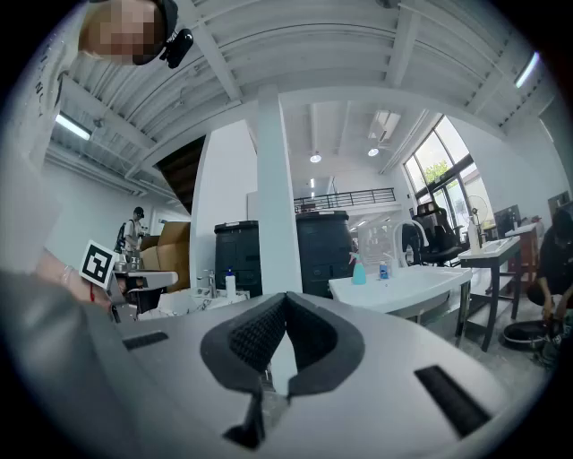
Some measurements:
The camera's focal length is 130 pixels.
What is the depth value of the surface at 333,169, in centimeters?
596.6 centimeters

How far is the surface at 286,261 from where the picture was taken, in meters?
0.741 meters

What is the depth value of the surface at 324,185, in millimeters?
6407 millimeters

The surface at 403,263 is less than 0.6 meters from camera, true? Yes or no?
No

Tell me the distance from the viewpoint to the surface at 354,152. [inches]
218.0 inches

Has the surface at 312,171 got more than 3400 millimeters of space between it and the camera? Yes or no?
Yes

